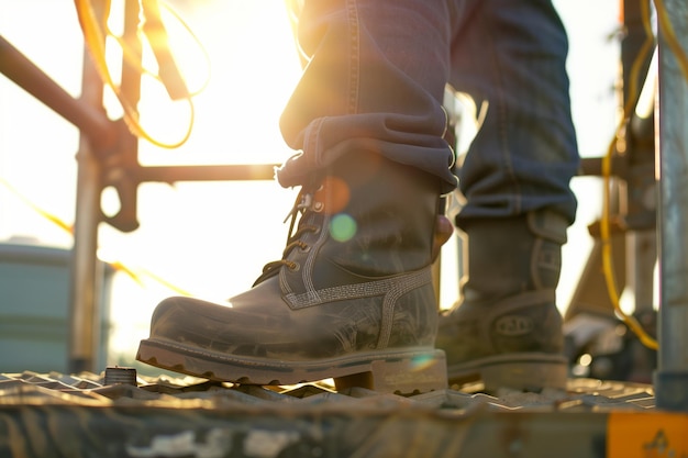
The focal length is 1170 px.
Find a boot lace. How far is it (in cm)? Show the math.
Pixel: (292, 237)
Edges: (254, 286), (312, 194)
Span in the image = sqrt((312 - 254)**2 + (286 - 194)**2) = 109 px
Real span ~ 10.5 cm
Distance = focal length * real span / span in the image = 1170 * 10.5 / 109 = 112.7 cm
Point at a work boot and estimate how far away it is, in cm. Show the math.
Pixel: (325, 293)
Edges: (165, 368), (435, 223)
Span in the image = sqrt((435 - 165)**2 + (368 - 223)**2) = 306 px
Real span ~ 28.8 cm
Distance = focal length * real span / span in the image = 1170 * 28.8 / 306 = 110.1 cm
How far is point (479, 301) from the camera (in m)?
1.425
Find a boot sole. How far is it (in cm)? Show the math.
Pixel: (295, 372)
Edges: (136, 357), (446, 377)
Span in the image = sqrt((446 - 136)**2 + (377 - 357)**2) = 311 px
Real span ~ 28.4 cm
Distance = focal length * real span / span in the image = 1170 * 28.4 / 311 = 106.8 cm
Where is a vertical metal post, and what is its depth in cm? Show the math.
Pixel: (86, 238)
Edges: (81, 370), (86, 49)
Span in the image = sqrt((86 - 81)**2 + (370 - 49)**2) = 321 px
Real span ~ 51.1 cm
Distance = focal length * real span / span in the image = 1170 * 51.1 / 321 = 186.3 cm
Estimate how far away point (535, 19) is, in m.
1.444
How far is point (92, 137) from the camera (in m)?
1.864
